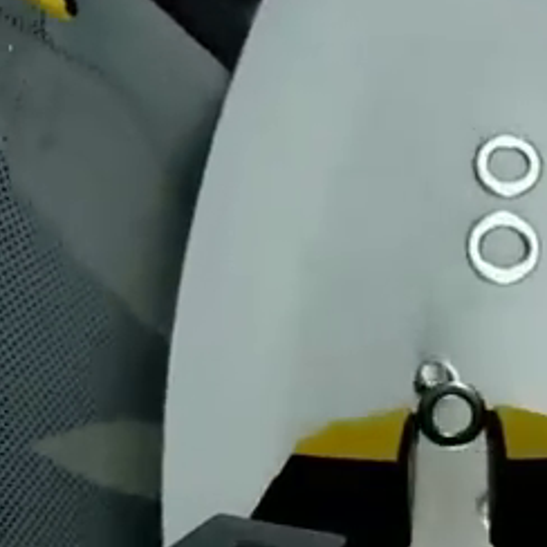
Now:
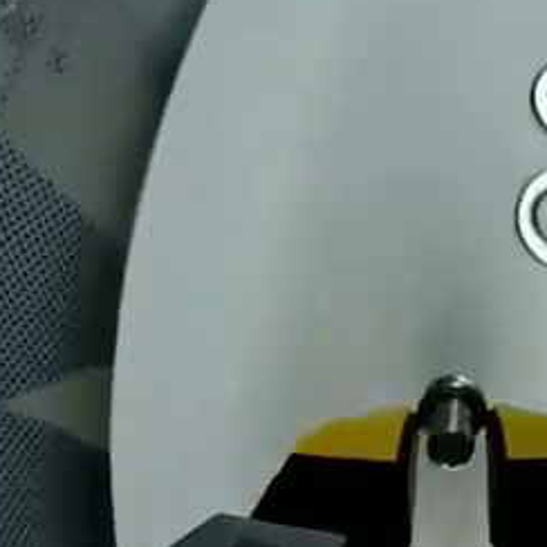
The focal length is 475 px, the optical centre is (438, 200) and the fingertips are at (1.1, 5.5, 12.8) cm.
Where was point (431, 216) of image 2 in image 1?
[406, 255]
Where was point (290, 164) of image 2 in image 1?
[300, 227]
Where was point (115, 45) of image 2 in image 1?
[140, 135]
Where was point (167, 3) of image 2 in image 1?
[190, 105]
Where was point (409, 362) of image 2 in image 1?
[396, 361]
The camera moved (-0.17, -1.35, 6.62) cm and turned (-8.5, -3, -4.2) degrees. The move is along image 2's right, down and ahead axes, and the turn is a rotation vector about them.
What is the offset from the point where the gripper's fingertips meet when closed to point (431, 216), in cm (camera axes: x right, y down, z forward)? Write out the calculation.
Same point in image 1: (406, 255)
Lens distortion: small
Corrected for the turn = (406, 255) rotated by (8.5, 3, 4.2) degrees = (430, 183)
Disparity in y = 183 - 216 = -33 px
Pixels from centre = 183 - 200 = -17 px
Depth = (focal length * move down - pixels from centre * move ahead) / disparity = (475 * (-1.35) - (-17) * 6.62) / (-33) = (-641.25 - (-112.54)) / (-33) = -528.71 / (-33) = 16.0 cm
Right of the camera = (x - centre x) * depth / focal length = (431 - 438) * 16.0 / 475 = -0.2 cm
Down from the camera = (y - centre y) * depth / focal length = (216 - 200) * 16.0 / 475 = 0.5 cm
Offset = (right, down, depth) - fingertips = (-0.2, 0.5, 16.0) - (1.1, 5.5, 12.8) = (-1.3, -5.0, 3.2) cm
Between the fingers? no
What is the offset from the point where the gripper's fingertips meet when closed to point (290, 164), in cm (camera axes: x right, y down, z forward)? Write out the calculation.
Same point in image 1: (300, 227)
Lens distortion: small
Corrected for the turn = (300, 227) rotated by (8.5, 3, 4.2) degrees = (327, 147)
Disparity in x = 327 - 290 = 37 px
Pixels from centre = 327 - 438 = -111 px
Depth = (focal length * move right - pixels from centre * move ahead) / disparity = (475 * (-0.17) - (-111) * 6.62) / 37 = (-80.75 - (-734.82)) / 37 = 654.07 / 37 = 17.7 cm
Right of the camera ~ -5.7 cm
Down from the camera ~ -1.4 cm
Offset = (right, down, depth) - fingertips = (-5.7, -1.4, 17.7) - (1.1, 5.5, 12.8) = (-6.8, -6.9, 4.9) cm
Between the fingers? no
